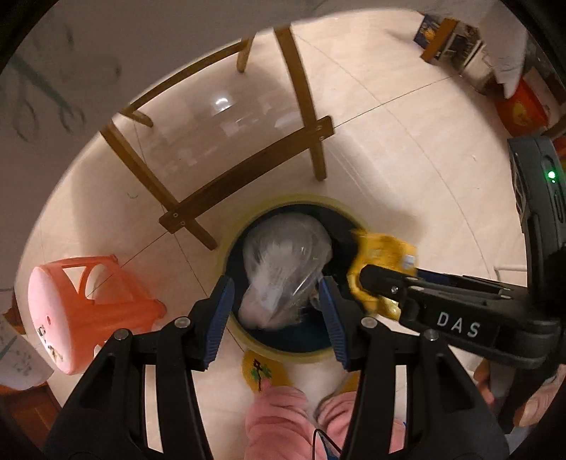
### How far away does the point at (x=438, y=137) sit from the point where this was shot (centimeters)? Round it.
60 cm, roughly.

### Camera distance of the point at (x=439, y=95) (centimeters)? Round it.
64 cm or so.

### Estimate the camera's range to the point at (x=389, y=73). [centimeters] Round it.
Close to 66 cm.

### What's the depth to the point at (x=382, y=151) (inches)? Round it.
It's 24 in away.

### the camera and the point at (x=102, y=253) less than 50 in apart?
yes

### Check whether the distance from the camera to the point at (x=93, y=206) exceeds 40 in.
no

